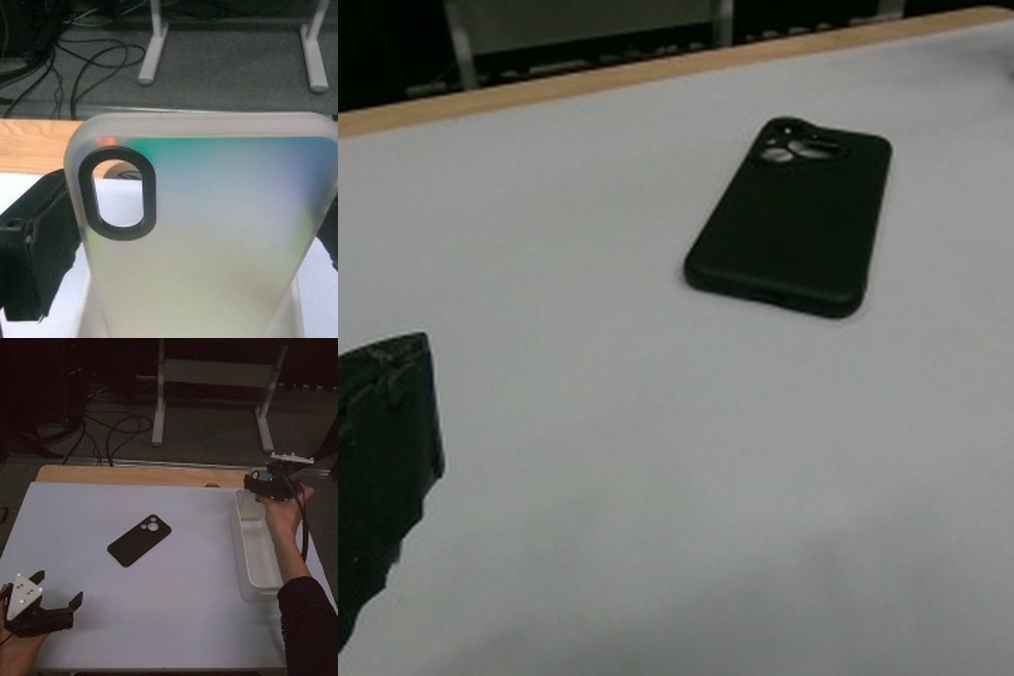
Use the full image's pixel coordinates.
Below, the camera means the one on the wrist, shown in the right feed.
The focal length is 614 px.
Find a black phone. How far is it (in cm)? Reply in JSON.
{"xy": [790, 215], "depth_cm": 29.2}
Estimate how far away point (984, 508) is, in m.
0.188
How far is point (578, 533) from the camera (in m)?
0.181
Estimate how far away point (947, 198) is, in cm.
32.4
